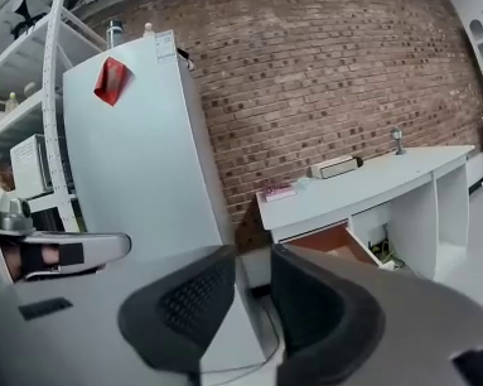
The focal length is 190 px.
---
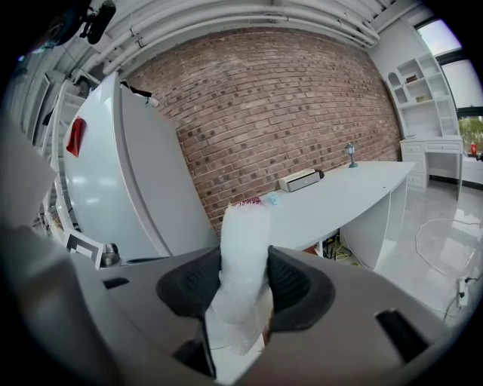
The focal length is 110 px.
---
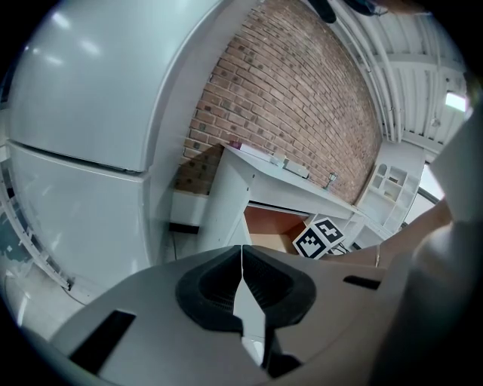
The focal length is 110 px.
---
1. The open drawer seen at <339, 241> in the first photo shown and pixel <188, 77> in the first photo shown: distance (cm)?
99
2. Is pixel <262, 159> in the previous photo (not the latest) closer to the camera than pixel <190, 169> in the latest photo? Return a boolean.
False
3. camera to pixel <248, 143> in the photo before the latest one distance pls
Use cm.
81
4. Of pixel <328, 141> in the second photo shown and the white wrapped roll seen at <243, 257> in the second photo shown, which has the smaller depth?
white wrapped roll seen at <243, 257> in the second photo shown
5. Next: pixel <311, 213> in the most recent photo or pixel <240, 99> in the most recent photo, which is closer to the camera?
pixel <311, 213> in the most recent photo
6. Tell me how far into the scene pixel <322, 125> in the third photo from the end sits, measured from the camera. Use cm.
117
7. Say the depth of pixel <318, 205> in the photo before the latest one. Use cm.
44
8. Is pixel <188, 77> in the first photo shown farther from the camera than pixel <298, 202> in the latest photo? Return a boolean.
True
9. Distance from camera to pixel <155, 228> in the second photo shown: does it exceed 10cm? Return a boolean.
True
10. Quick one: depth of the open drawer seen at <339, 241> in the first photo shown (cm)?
78
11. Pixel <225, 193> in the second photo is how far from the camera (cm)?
86
